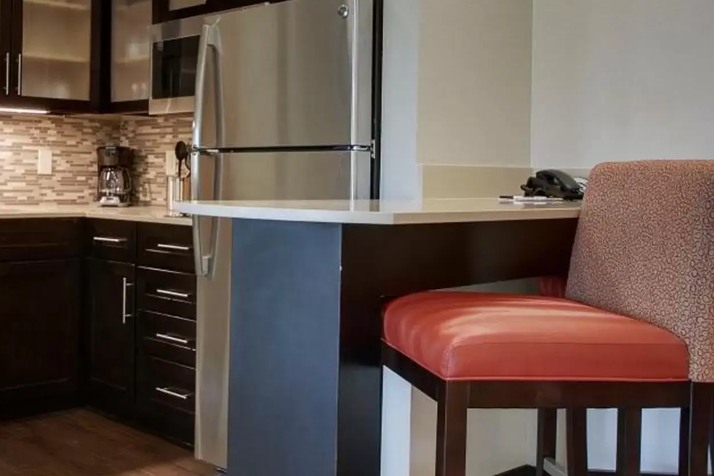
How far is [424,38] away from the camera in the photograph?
2752 mm

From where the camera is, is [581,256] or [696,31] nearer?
[581,256]

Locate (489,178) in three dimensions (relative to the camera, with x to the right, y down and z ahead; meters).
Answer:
(0.42, -0.20, 3.00)

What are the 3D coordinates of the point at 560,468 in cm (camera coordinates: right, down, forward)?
(51, 59, 250)

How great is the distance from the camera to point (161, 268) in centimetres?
350

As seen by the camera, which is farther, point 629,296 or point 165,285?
point 165,285

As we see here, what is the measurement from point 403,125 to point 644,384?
1.38 metres

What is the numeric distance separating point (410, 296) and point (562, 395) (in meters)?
0.37

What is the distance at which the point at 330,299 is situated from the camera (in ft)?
5.47

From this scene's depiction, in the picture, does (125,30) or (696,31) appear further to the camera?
(125,30)

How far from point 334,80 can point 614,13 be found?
93 cm

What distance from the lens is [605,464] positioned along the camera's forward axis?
3123 mm

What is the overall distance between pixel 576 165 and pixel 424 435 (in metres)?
1.03

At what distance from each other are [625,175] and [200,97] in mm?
1865

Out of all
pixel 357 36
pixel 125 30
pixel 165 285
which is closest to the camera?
pixel 357 36

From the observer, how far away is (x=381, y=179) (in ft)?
9.43

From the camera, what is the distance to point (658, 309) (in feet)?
5.43

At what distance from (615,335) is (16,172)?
133 inches

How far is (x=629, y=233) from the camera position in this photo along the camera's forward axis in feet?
5.79

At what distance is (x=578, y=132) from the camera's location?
307cm

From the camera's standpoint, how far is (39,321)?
3.67 meters

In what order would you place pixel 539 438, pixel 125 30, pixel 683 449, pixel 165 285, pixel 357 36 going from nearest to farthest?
pixel 683 449 → pixel 539 438 → pixel 357 36 → pixel 165 285 → pixel 125 30

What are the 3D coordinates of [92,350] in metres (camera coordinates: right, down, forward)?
(-1.17, 0.50, 3.83)
